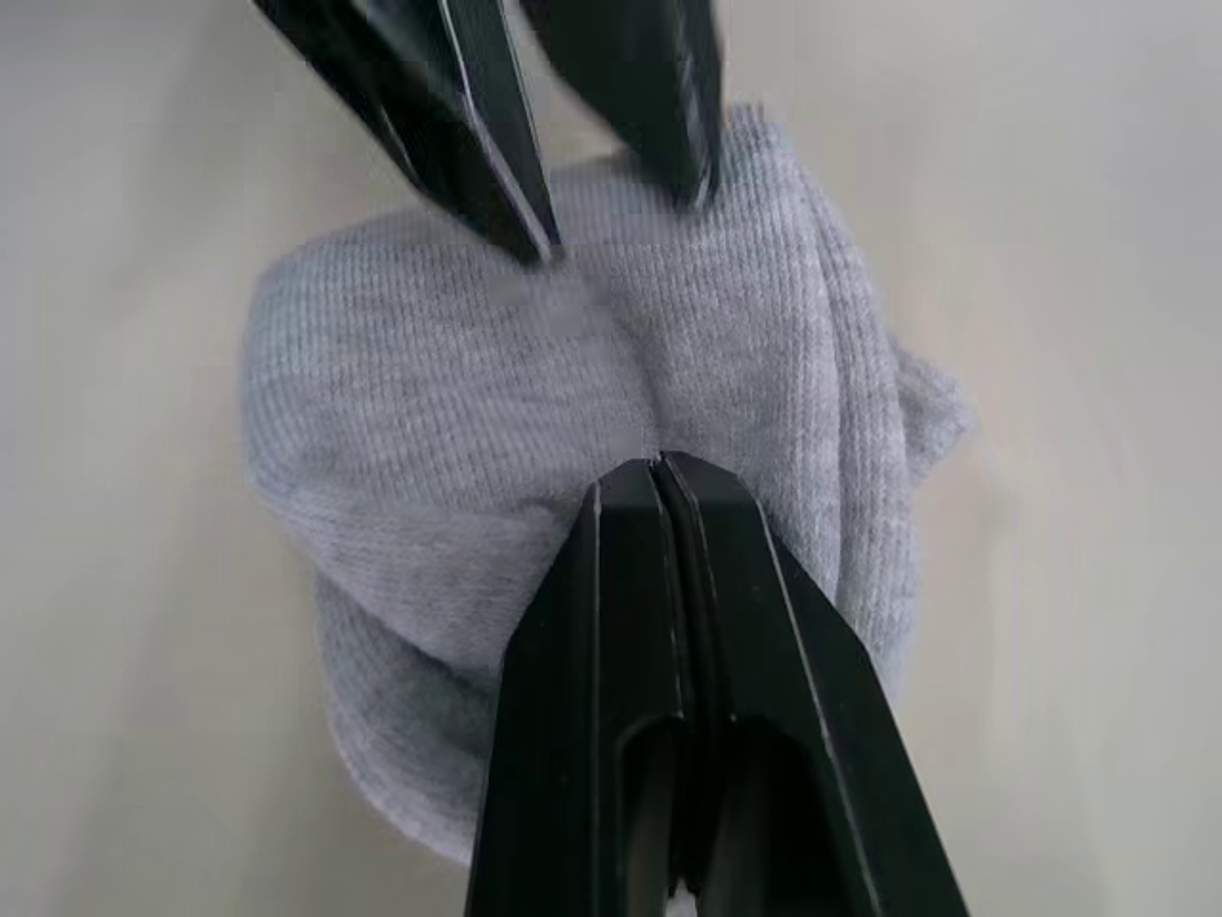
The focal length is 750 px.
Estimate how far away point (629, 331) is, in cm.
10.7
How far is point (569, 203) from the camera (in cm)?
11.0
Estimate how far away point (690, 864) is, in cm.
6.2
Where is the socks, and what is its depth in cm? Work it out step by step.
Position in the image: (552, 419)
Endpoints: (316, 583), (894, 337)
Size in pixels = sqrt((894 - 316)^2 + (583 - 337)^2) = 628 px
Actual size ≈ 8.1 cm
Distance from the camera = focal length * actual size / size in pixels = 750 * 8.1 / 628 = 9.7 cm
